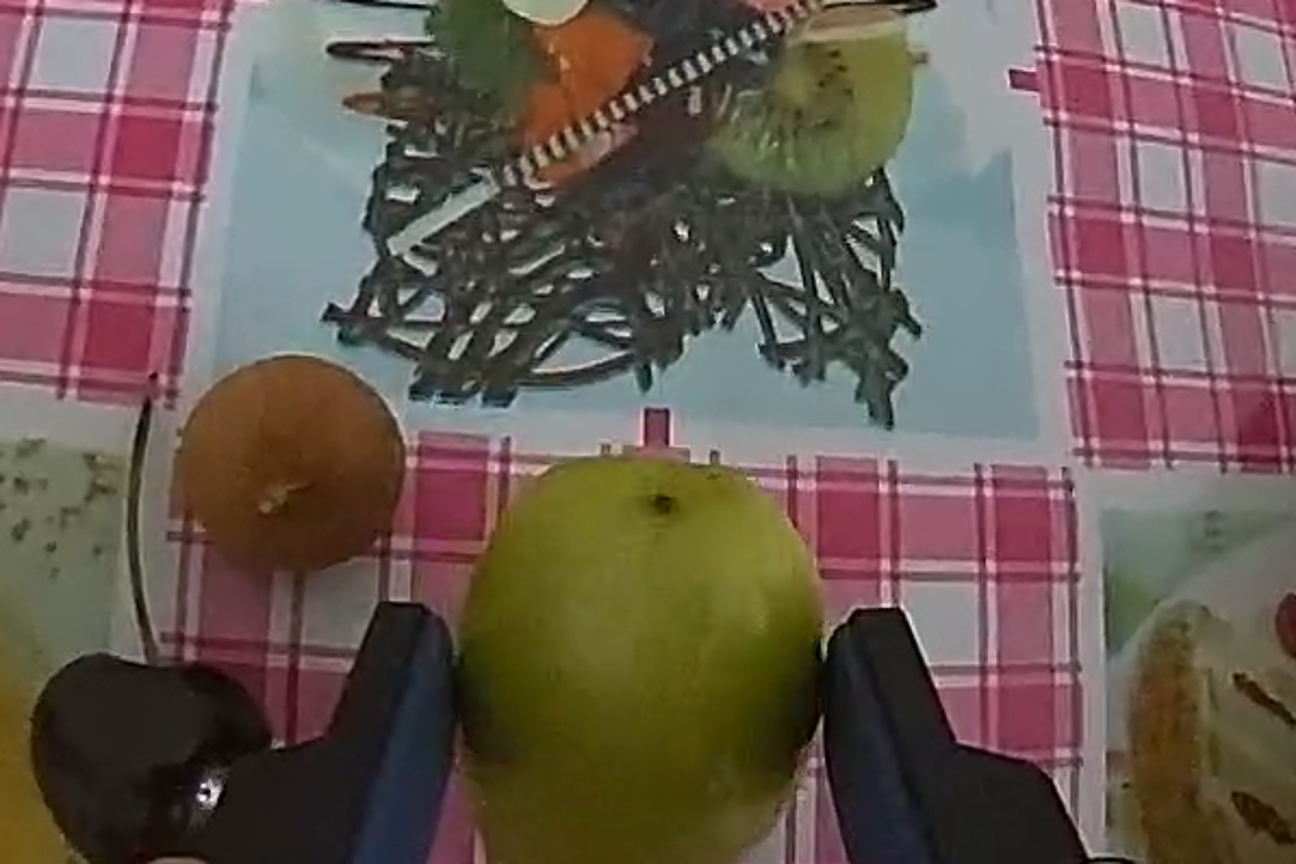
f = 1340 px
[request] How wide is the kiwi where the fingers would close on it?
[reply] 2.7 centimetres
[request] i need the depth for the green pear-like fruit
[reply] 11.0 centimetres
